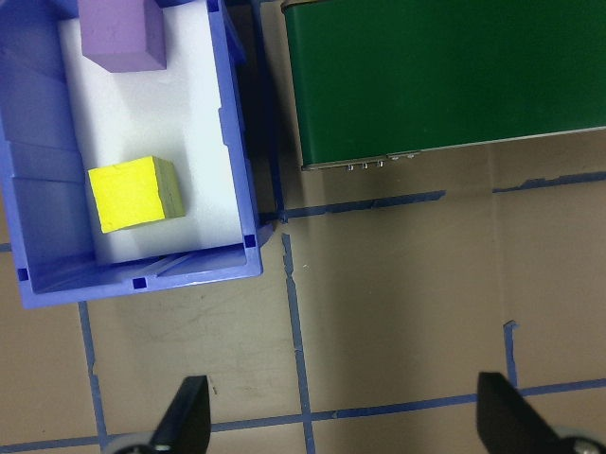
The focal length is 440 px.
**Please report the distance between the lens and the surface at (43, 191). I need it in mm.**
395 millimetres.

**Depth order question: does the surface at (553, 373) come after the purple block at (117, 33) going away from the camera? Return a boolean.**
True

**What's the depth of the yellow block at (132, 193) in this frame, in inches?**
15.7 inches.

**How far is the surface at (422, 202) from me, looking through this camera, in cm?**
48.8 centimetres.

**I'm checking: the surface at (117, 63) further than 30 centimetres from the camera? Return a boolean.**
True

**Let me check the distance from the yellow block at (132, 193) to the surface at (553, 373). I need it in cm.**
49.2 centimetres.

